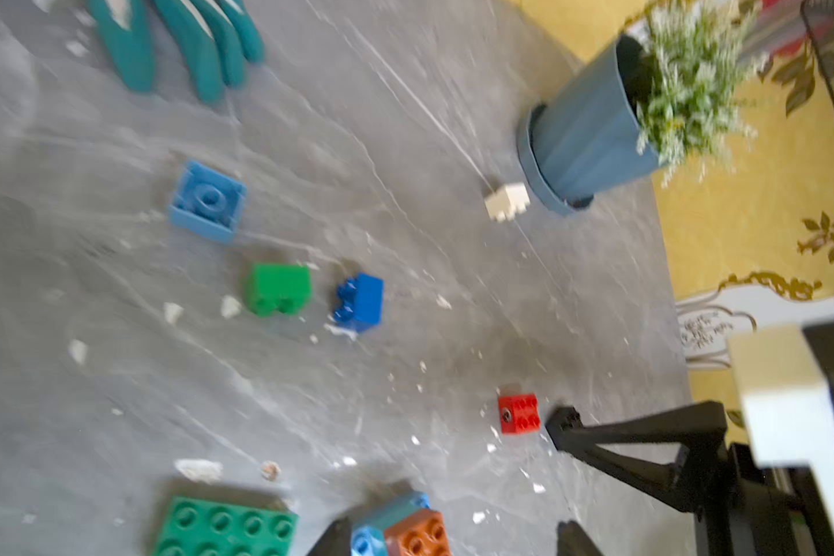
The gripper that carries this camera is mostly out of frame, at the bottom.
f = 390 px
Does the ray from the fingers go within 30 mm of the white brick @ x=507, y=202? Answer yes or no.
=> no
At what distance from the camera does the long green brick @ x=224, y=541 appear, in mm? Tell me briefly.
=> 198 mm or so.
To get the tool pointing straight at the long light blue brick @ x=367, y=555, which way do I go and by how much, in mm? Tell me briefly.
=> I'd say 50 mm to the left and 141 mm down.
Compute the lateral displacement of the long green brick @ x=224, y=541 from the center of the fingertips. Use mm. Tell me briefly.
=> Looks like 115 mm to the left.
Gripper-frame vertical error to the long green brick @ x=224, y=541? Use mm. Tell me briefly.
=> Go 94 mm down.
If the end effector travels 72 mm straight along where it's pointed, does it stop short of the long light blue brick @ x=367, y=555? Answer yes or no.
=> yes
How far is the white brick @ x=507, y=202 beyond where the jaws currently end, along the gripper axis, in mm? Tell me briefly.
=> 333 mm in the pointing direction.
